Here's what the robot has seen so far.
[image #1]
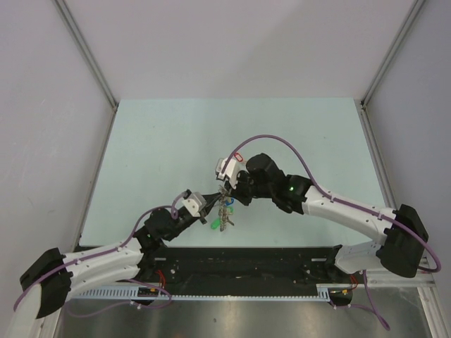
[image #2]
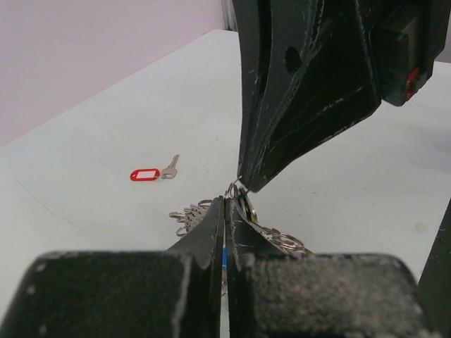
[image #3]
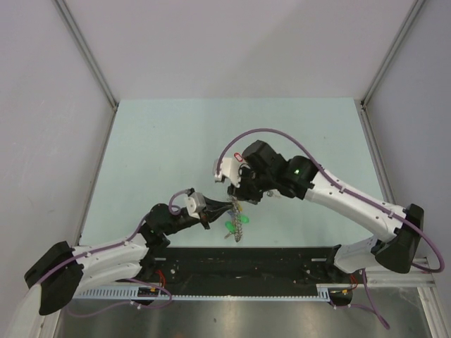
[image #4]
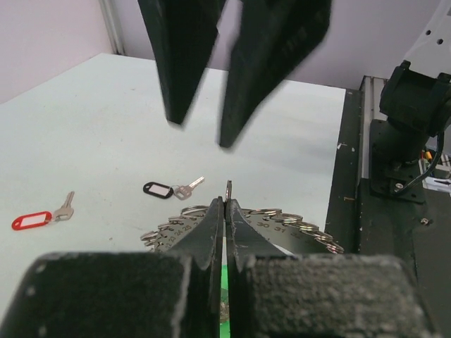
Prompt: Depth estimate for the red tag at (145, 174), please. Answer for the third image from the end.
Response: I'd say 0.429 metres.

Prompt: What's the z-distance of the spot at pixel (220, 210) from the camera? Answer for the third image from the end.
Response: Close to 0.123 metres.

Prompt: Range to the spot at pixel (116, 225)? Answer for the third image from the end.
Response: About 0.368 metres from the camera.

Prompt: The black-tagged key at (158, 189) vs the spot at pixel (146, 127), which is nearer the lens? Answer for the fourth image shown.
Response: That would be the black-tagged key at (158, 189).

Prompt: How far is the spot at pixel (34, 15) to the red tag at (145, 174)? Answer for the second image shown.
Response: My estimate is 0.388 metres.

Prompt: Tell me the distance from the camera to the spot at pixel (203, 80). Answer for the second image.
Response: About 0.630 metres from the camera.

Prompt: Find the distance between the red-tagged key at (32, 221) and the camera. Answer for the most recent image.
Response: The depth is 0.364 metres.

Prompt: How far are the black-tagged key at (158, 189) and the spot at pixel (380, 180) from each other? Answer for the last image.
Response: ~0.328 metres

